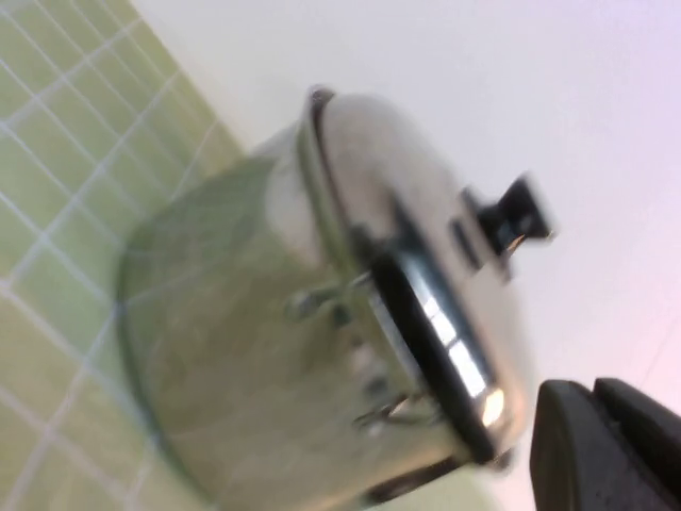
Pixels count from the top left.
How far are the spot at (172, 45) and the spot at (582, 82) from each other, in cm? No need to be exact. 34
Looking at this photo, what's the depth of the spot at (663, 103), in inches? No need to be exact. 21
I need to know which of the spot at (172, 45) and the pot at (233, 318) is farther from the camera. spot at (172, 45)
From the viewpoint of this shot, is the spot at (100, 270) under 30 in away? Yep.
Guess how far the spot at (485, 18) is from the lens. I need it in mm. 510
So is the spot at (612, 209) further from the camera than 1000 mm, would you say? Nope.
